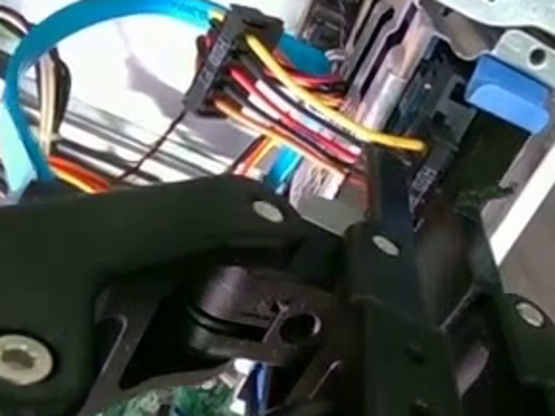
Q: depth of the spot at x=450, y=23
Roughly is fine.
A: 7 inches
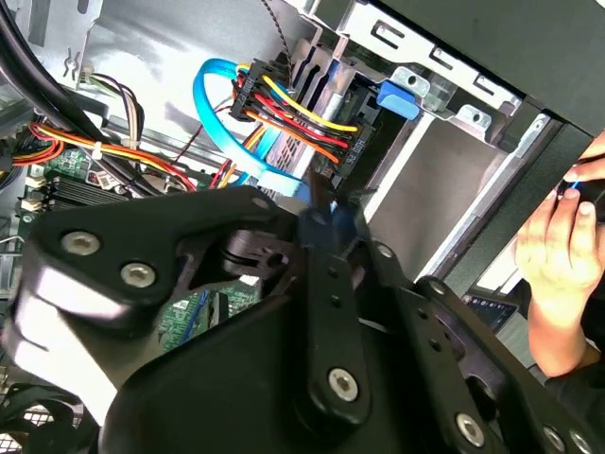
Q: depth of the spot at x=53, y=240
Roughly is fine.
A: 3 inches
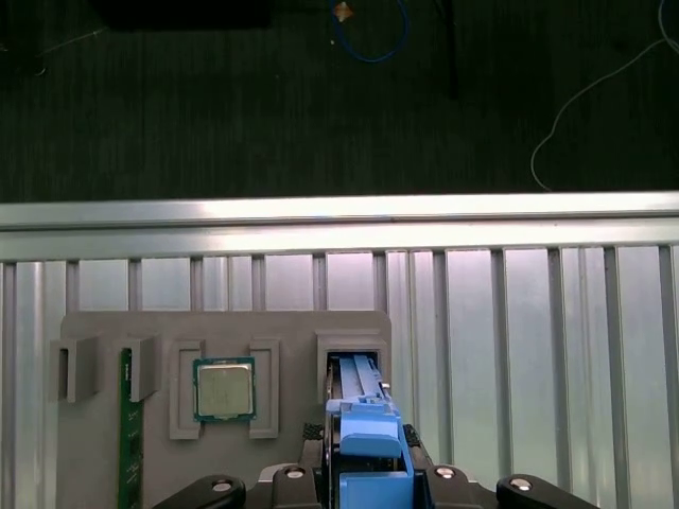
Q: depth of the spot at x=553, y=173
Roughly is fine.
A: 45 inches
